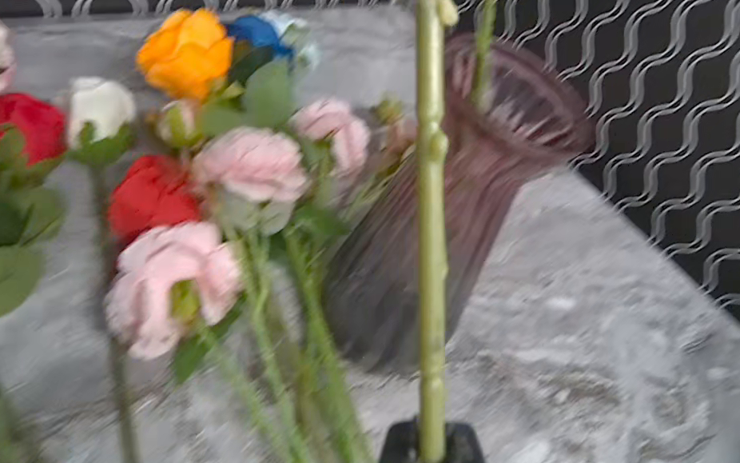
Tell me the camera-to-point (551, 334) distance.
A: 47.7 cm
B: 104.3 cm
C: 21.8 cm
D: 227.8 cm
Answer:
A
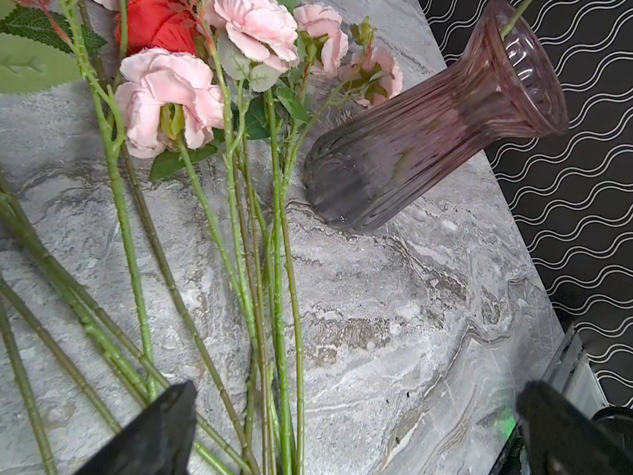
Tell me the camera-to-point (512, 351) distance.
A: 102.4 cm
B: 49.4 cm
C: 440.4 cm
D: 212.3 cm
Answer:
B
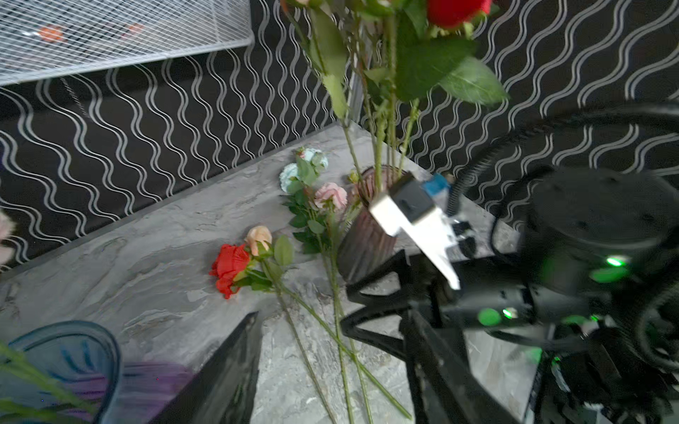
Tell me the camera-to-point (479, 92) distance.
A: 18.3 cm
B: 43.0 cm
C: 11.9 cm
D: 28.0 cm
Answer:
A
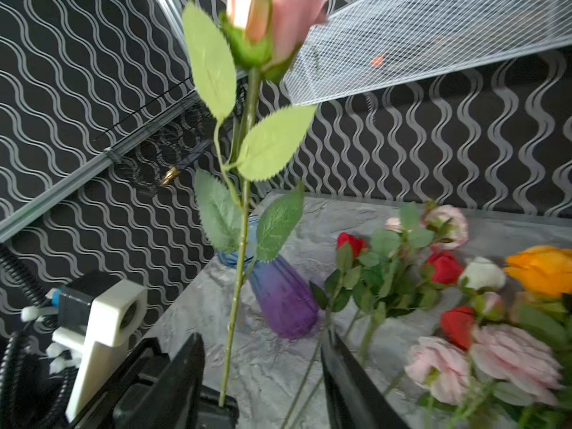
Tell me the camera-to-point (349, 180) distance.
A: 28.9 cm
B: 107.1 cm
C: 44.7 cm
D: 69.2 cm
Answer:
D
